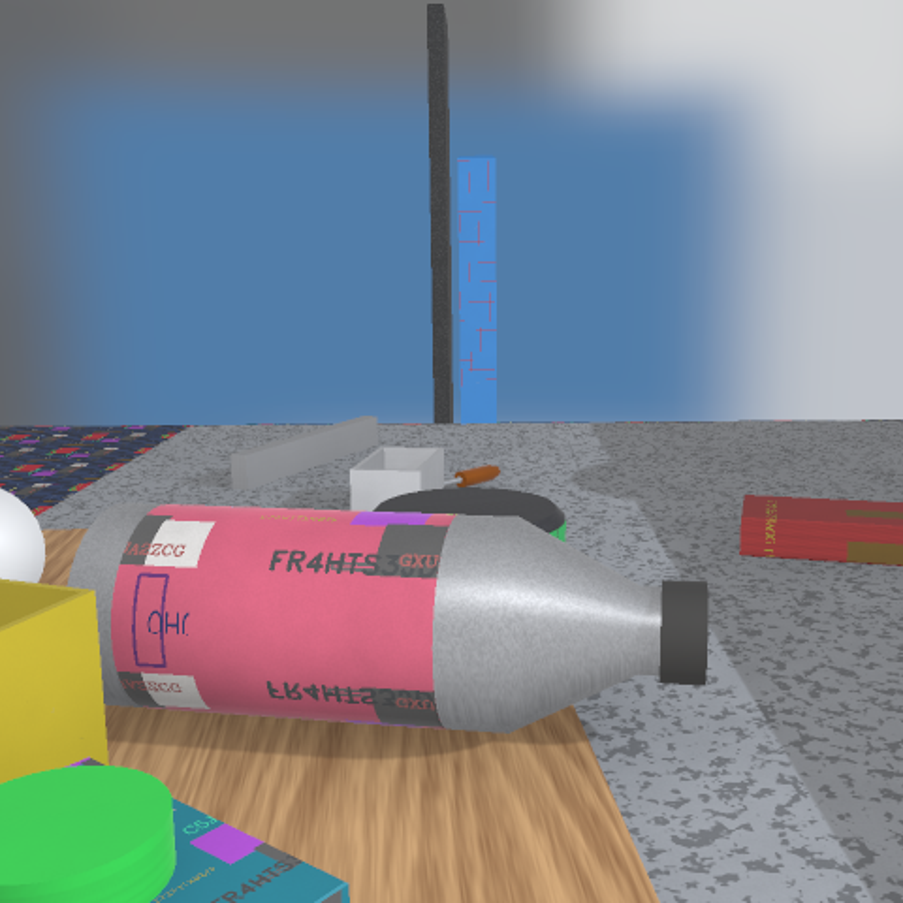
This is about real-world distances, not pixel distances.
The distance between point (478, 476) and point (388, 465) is 6.3 cm.
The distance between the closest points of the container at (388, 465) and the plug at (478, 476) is 1.2 cm.
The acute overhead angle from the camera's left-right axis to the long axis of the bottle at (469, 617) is 12 deg.
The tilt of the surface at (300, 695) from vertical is 28 deg.
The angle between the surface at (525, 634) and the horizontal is 78 deg.
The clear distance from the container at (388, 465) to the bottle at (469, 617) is 20.4 cm.
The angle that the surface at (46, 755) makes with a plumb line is 0 deg.
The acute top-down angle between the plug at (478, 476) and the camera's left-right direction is 47 deg.
